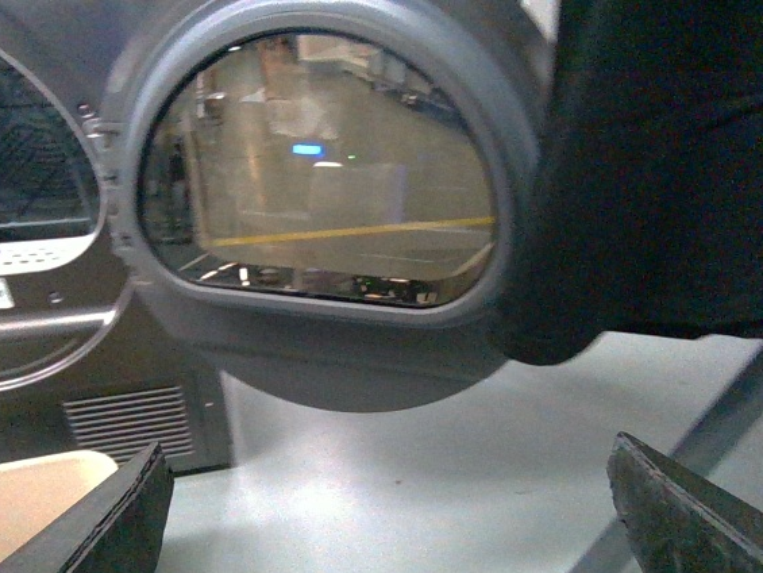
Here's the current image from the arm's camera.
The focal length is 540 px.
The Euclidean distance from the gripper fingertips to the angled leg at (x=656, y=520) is 1.9 inches.
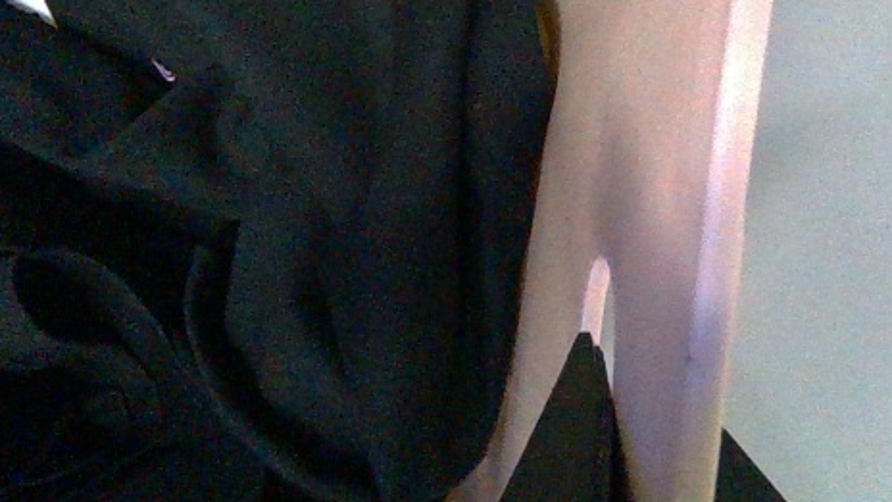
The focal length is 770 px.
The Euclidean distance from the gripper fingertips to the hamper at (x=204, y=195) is 6.1 inches.
